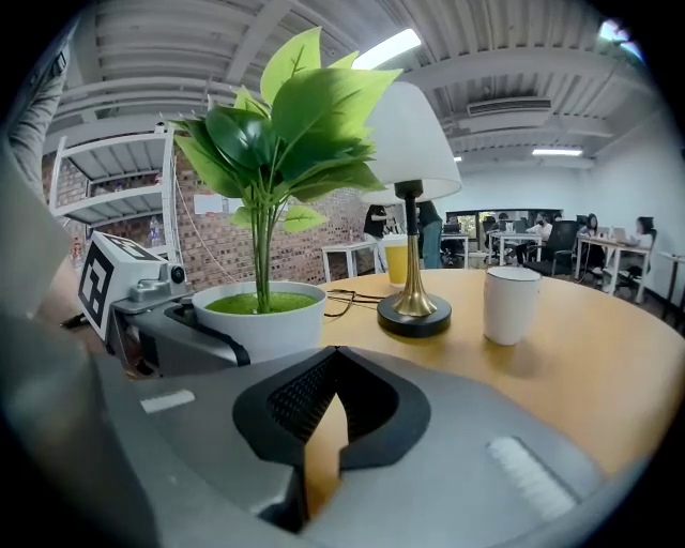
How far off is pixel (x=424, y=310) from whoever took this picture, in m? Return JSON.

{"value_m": 0.236}

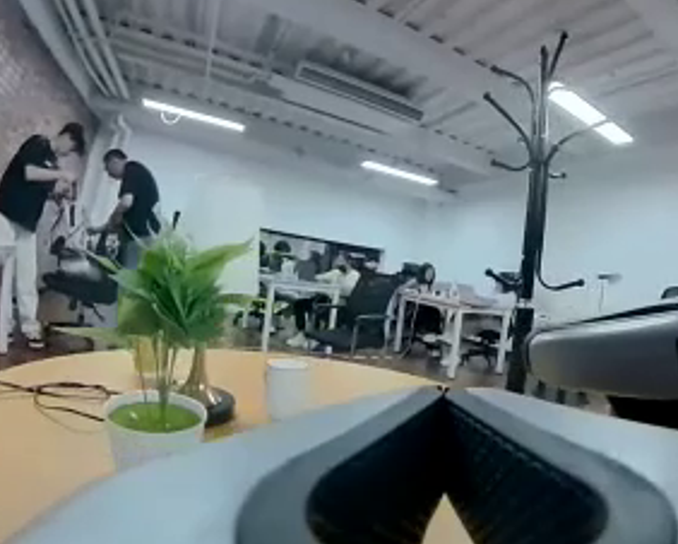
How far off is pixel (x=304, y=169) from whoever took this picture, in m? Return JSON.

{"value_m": 5.470}

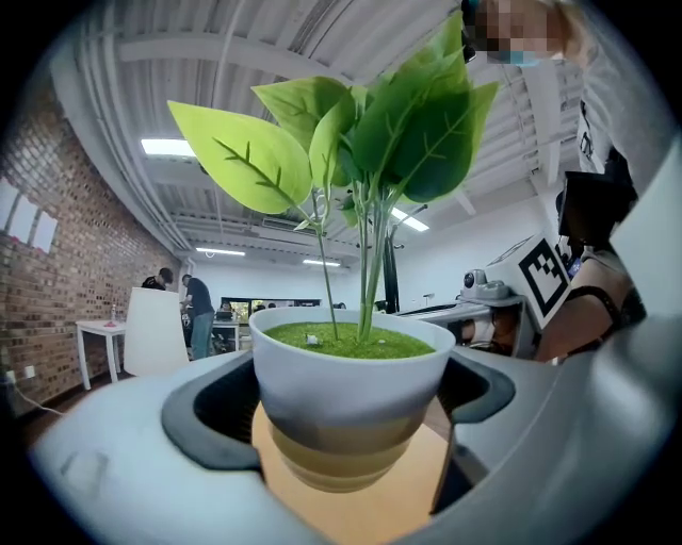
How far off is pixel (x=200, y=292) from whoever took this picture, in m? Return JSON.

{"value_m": 2.086}

